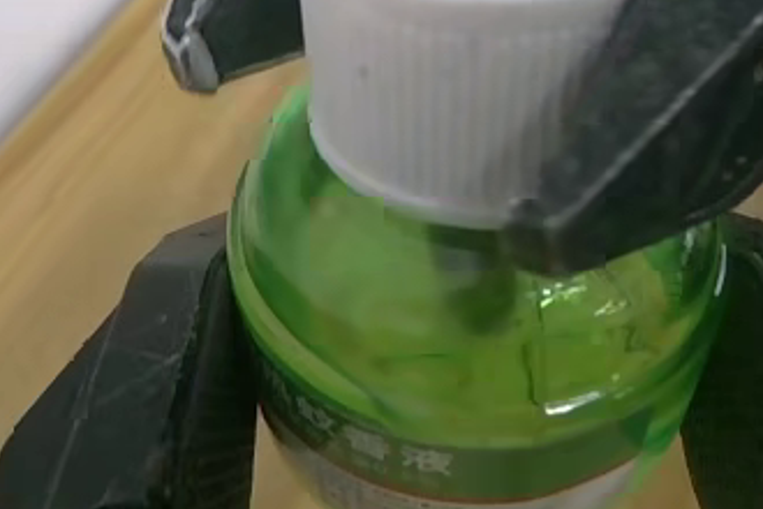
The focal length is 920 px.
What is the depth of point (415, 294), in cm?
6.5
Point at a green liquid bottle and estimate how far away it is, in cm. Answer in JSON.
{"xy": [477, 380], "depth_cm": 6.5}
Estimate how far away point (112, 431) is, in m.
0.061
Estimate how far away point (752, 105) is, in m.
0.060
